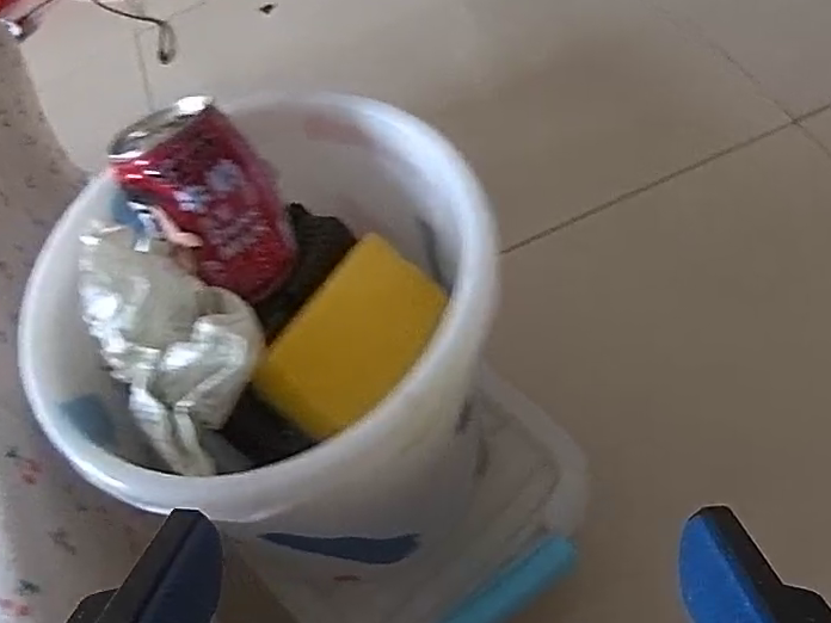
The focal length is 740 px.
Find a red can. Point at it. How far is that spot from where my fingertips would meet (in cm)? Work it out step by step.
Where the fingertips would meet: pixel (458, 529), depth ≈ 12.9 cm
Red can: pixel (185, 162), depth ≈ 26.1 cm
Forward = object depth − fingertip depth = 26.1 − 12.9 = 13.2 cm
Right of the fingertips ≈ -10.2 cm
Down from the fingertips ≈ -9.8 cm
Straight-line distance = √(forward² + right² + down²) = √(13.2² + (-10.2)² + (-9.8)²) = 19.3 cm
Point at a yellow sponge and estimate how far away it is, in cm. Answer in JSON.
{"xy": [358, 334], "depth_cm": 28.6}
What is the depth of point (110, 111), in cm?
79.8
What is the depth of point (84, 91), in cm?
83.2
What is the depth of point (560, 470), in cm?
39.3
